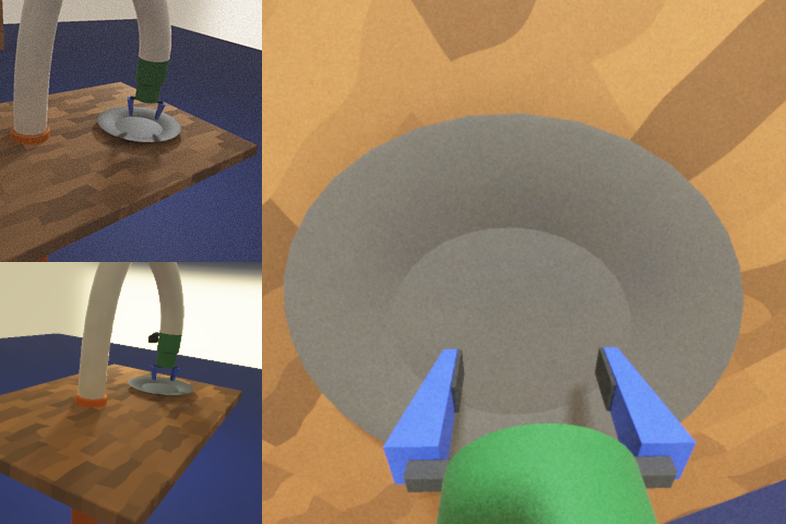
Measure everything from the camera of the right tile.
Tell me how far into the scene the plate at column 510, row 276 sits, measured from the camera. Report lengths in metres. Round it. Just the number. 0.16
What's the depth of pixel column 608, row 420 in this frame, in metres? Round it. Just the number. 0.20
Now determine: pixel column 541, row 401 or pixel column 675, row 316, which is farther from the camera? pixel column 541, row 401
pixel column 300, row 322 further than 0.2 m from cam no
